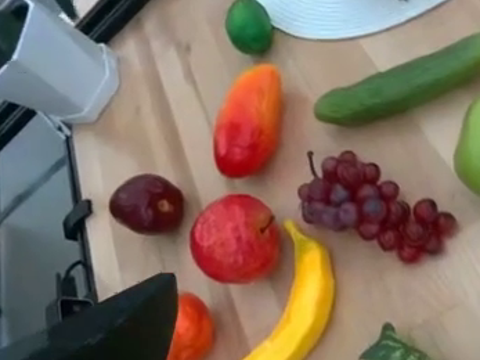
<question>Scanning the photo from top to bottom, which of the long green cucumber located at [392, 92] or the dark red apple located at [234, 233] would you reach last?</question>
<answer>the dark red apple</answer>
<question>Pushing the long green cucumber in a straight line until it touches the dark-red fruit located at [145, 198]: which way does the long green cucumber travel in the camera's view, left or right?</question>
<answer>left</answer>
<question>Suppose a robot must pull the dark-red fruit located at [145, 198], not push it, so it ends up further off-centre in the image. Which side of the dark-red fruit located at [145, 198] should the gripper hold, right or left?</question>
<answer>left</answer>
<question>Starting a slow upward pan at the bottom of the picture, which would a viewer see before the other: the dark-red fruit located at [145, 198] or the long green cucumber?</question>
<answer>the dark-red fruit</answer>
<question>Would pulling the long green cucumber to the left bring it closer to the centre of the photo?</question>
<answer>yes</answer>
